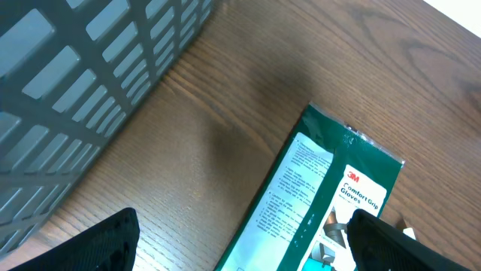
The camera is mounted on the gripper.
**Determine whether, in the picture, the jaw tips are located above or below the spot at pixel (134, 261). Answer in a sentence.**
The jaw tips appear above the spot at pixel (134, 261) in the picture.

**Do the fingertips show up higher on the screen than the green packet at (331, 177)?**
No.

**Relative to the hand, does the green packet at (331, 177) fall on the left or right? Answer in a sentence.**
The green packet at (331, 177) is positioned to the gripper's right.

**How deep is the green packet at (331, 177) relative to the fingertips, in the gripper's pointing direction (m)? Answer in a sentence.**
Along the tool axis, the green packet at (331, 177) sits beyond the tool tip by 0.159 m.

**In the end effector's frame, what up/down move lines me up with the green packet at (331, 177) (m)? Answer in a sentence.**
The up/down move of the end effector in its own frame that lines it up with the green packet at (331, 177) is 0.093 m down.

